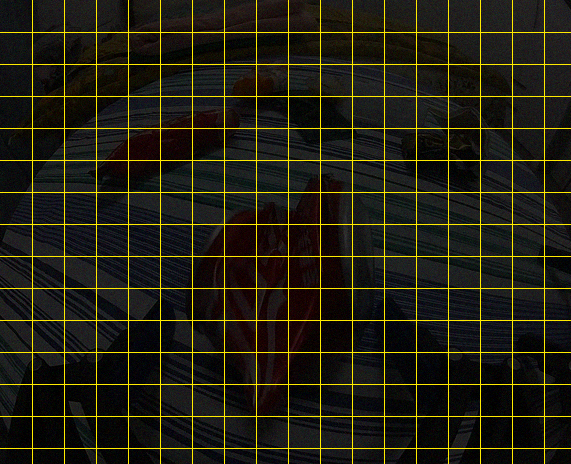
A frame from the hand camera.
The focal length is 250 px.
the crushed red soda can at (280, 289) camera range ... 0.07 m
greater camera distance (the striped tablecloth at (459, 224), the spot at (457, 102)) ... the spot at (457, 102)
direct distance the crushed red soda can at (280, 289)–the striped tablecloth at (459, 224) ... 0.15 m
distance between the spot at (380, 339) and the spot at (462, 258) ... 0.08 m
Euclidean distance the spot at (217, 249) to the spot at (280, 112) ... 0.20 m
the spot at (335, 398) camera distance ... 0.09 m
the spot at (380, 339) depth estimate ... 0.10 m
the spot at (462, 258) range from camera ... 0.13 m
